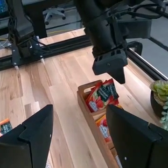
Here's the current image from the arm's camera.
What's the approach-axis offset to the sachets near (103,95) from the fingertips? Use millimetres.

The sachets near (103,95): 235 mm.

How far left or right should I steer the arm to line up with the sachets near (103,95)? Use millimetres.

That's 73 mm right.

